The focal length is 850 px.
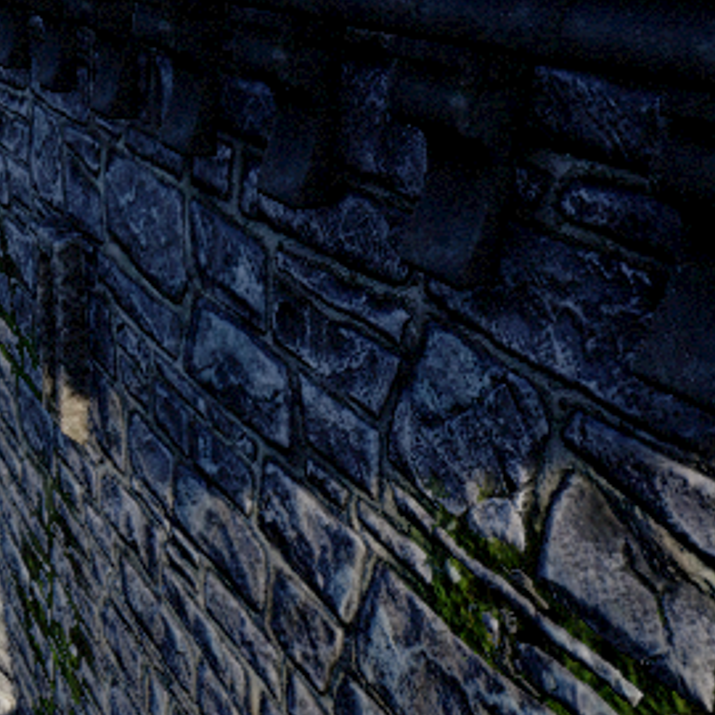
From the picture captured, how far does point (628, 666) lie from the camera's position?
10.2ft

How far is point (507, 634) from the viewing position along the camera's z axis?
3.55 m

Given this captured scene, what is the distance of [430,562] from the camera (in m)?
3.83

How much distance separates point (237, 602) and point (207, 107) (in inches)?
121

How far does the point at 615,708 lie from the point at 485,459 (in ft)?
3.09

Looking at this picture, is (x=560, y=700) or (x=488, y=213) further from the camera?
(x=560, y=700)

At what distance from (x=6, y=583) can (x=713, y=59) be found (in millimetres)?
10945

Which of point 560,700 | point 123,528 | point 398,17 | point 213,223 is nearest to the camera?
point 398,17

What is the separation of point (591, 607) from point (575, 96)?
1.76 metres

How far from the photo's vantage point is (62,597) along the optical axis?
8720 mm

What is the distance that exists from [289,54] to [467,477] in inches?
73.0

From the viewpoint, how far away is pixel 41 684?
1025cm

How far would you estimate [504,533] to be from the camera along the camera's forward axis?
344 centimetres

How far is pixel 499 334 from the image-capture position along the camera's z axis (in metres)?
3.22

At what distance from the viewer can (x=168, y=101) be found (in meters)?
4.79

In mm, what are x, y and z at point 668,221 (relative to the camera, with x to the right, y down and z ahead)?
(890, -412, 2616)

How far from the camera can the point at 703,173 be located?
6.96 feet

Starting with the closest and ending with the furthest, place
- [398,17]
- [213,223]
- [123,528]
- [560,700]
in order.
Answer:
1. [398,17]
2. [560,700]
3. [213,223]
4. [123,528]

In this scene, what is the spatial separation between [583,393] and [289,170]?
1590mm

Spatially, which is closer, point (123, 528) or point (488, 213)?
point (488, 213)

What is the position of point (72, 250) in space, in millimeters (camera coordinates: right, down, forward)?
(-2237, -844, 6318)

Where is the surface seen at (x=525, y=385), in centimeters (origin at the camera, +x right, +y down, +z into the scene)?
(58, 9, 318)
